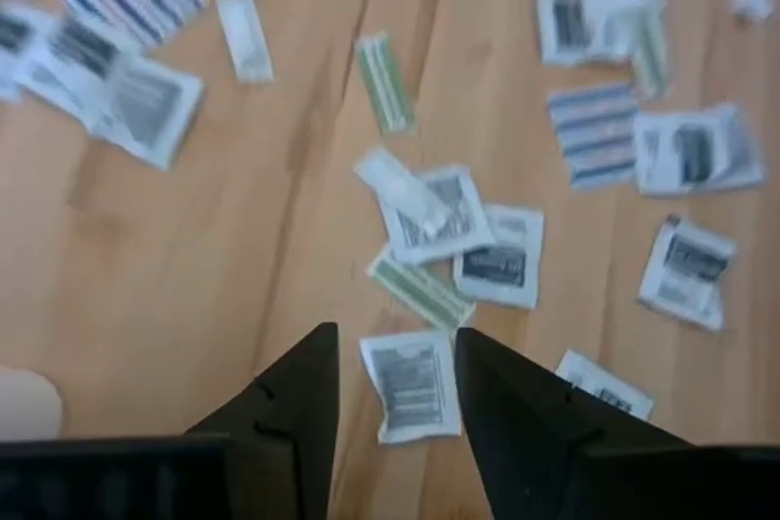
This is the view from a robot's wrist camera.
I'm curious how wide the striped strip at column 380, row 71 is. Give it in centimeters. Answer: 2.2 centimeters, roughly.
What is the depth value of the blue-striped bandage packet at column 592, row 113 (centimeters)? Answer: That's 28.7 centimeters.
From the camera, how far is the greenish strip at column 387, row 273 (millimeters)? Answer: Estimated at 258 millimeters.
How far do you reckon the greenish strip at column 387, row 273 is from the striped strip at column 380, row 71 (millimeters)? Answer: Just about 122 millimeters.
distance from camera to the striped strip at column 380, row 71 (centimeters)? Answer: About 27.9 centimeters.
